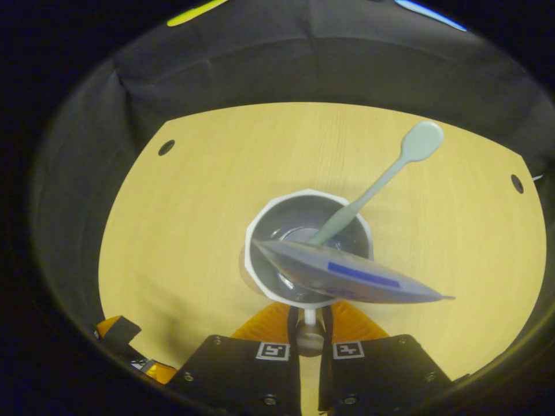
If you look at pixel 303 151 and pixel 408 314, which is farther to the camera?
pixel 303 151

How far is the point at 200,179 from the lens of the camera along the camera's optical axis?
0.297 m

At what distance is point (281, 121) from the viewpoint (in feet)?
1.046

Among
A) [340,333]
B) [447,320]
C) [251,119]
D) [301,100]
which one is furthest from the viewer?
[301,100]

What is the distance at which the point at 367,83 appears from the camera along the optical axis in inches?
11.70

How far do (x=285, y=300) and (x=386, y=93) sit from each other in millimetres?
482

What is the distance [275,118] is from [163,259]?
34.9 cm

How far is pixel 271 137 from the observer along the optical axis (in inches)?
11.89

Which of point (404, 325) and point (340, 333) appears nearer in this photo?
point (340, 333)

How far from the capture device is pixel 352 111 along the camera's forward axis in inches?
11.76

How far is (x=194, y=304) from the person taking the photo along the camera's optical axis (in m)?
0.212

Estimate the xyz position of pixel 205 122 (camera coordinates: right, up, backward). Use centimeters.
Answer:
(-18.4, 23.3, -38.5)

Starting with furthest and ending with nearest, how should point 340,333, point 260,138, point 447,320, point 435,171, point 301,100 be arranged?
1. point 301,100
2. point 260,138
3. point 435,171
4. point 447,320
5. point 340,333

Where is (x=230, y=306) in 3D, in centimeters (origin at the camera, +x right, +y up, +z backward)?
(-6.6, -13.9, -20.1)

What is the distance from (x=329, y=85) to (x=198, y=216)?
1.386 ft

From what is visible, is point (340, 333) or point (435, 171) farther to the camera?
point (435, 171)

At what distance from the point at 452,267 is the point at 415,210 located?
10.6 centimetres

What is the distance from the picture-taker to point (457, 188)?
185 mm

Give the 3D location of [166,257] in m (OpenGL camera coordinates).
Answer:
(-0.183, -0.086, -0.252)

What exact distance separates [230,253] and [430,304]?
26.8cm

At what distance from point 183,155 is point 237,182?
6.94 inches

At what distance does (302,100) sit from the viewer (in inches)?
15.86

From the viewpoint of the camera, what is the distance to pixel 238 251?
0.748 feet
